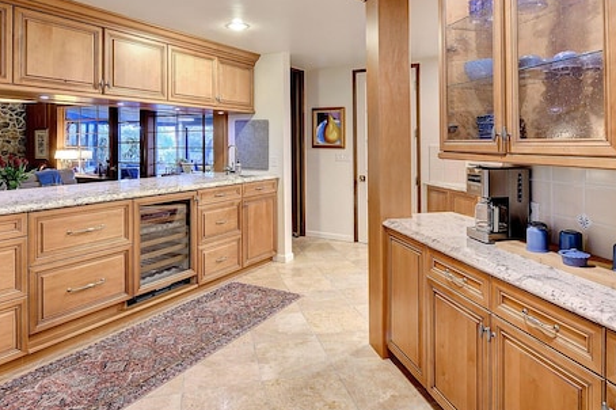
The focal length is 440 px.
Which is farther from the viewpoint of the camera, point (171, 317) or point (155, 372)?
point (171, 317)

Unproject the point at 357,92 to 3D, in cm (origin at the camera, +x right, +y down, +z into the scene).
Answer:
(64, -148, 580)

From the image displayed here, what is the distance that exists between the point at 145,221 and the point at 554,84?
2.85m

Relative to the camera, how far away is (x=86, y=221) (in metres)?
2.87

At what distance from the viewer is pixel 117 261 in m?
3.12

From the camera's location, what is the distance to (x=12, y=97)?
3028 mm

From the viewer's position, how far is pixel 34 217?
254cm

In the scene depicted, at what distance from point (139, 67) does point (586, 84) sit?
3195 mm

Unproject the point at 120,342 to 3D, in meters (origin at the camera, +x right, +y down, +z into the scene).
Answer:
(-1.27, 0.93, 2.88)

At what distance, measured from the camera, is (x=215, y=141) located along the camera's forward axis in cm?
518

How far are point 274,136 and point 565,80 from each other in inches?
139

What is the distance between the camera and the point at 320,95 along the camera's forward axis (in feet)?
19.7

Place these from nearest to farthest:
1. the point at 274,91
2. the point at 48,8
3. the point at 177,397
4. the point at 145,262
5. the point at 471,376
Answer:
the point at 471,376
the point at 177,397
the point at 48,8
the point at 145,262
the point at 274,91

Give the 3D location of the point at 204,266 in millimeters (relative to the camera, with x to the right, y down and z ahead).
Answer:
(-964, 568, 3975)

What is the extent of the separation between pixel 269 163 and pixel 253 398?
3.07 metres

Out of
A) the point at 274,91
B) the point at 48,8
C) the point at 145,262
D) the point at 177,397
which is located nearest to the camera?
the point at 177,397

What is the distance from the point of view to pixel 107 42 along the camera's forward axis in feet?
10.8

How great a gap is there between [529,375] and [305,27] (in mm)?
3288

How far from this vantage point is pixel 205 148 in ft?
18.0

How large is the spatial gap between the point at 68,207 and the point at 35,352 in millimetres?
914

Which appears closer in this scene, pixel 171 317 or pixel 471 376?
pixel 471 376

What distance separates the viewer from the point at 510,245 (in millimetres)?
1975

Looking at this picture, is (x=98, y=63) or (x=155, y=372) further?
(x=98, y=63)
